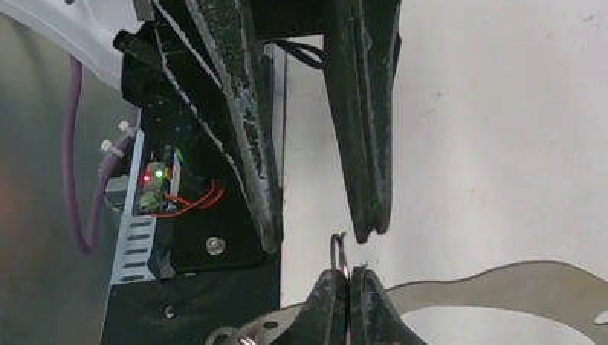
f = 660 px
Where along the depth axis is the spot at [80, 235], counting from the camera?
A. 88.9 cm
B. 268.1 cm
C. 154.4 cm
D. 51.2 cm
D. 51.2 cm

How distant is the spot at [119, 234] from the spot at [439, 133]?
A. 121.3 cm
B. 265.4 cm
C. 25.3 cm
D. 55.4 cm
C. 25.3 cm

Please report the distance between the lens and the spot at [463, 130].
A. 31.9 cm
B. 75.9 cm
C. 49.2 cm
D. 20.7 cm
C. 49.2 cm

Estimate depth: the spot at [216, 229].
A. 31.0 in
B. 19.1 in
B. 19.1 in

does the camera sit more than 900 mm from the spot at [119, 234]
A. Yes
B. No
B. No

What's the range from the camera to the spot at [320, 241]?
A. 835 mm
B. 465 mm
B. 465 mm

